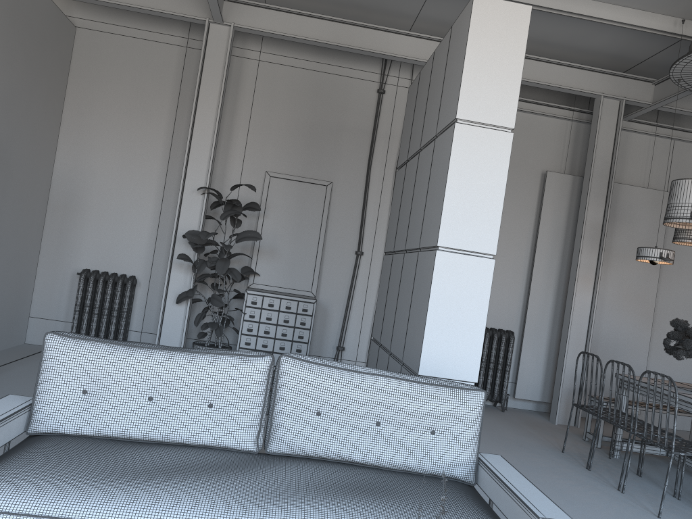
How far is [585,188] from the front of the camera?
7.03 meters

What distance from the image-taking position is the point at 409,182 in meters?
5.03

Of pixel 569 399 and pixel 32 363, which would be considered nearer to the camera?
pixel 32 363

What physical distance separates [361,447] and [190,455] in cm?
75

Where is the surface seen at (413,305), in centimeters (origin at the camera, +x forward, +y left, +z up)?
(418, -47, -32)

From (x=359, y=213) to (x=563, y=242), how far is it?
8.44ft

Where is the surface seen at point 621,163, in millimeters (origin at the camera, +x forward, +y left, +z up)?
(7735, -3555, 1234)

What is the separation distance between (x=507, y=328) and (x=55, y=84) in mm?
6071

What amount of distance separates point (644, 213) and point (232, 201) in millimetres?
5125

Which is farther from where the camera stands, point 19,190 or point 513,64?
point 19,190

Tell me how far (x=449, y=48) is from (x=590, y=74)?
353 centimetres

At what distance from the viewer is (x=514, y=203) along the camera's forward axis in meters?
7.59

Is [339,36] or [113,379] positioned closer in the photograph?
[113,379]

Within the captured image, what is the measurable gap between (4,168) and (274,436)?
469 cm

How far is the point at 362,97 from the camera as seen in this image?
24.3ft

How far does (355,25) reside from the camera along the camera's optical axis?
6.76m

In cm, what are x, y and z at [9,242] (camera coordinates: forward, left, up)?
(622, 349, 17)

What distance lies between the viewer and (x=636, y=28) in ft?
19.4

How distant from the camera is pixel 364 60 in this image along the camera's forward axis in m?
7.41

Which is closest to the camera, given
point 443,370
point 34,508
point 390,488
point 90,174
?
point 34,508

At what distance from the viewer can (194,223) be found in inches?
258

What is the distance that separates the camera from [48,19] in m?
6.33

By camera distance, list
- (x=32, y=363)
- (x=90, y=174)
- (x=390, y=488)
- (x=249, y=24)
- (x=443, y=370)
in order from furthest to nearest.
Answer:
(x=90, y=174) → (x=249, y=24) → (x=32, y=363) → (x=443, y=370) → (x=390, y=488)
